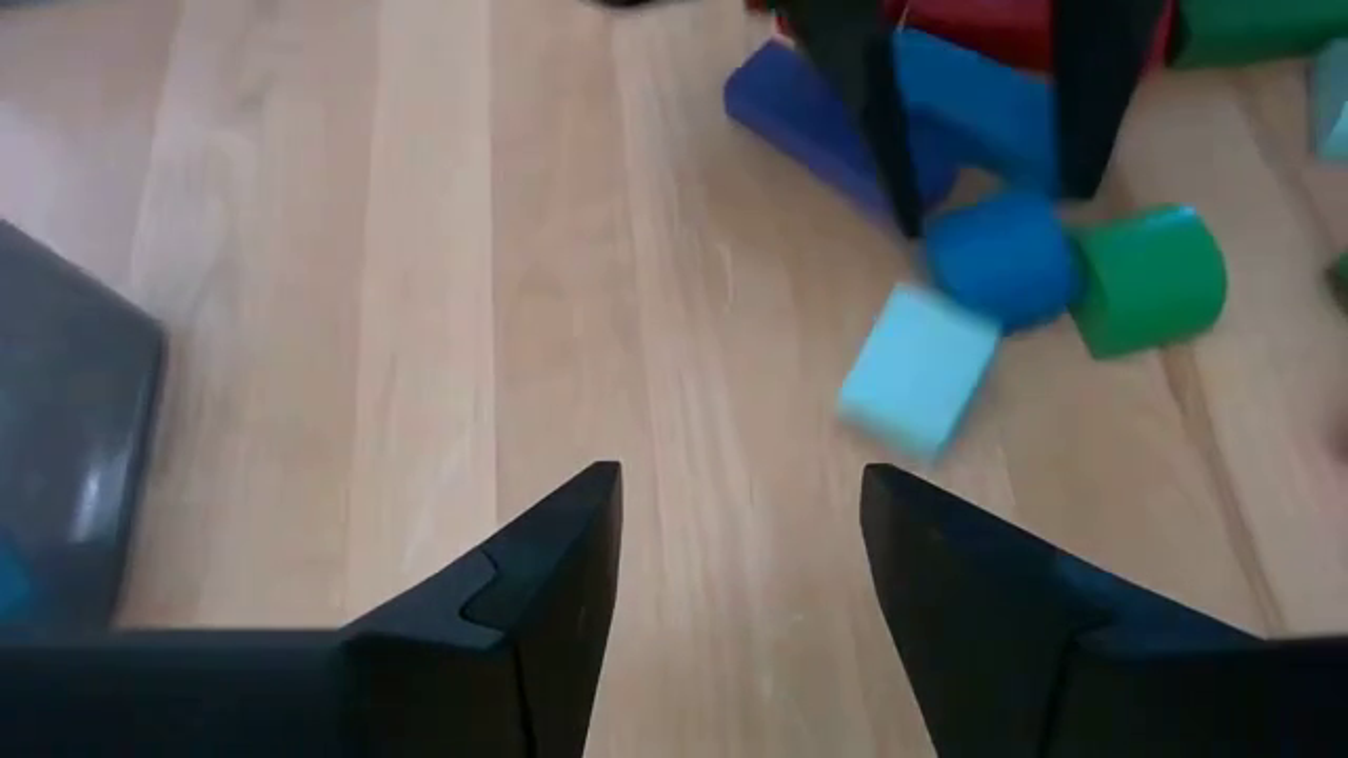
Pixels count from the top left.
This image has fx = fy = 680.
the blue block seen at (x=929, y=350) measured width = 29 millimeters
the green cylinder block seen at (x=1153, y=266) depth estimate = 173 millimeters
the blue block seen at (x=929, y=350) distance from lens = 176 millimeters
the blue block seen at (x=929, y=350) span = 40 millimeters
